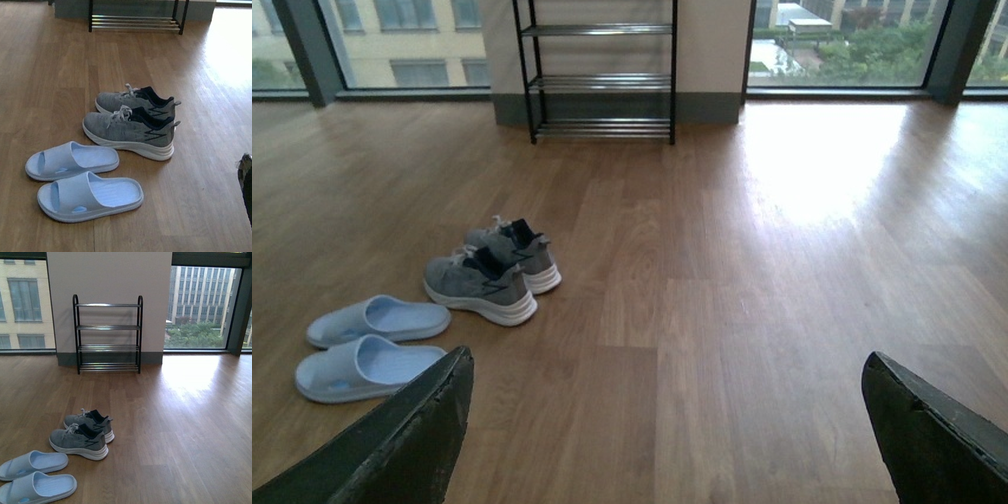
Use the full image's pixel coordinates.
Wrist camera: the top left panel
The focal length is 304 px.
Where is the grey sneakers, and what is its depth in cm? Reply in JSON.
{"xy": [130, 126], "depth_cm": 76.7}
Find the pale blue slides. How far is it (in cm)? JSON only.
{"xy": [71, 160], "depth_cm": 67.8}
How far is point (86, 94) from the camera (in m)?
1.01
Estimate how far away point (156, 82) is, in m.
1.10
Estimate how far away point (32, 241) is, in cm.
57.5
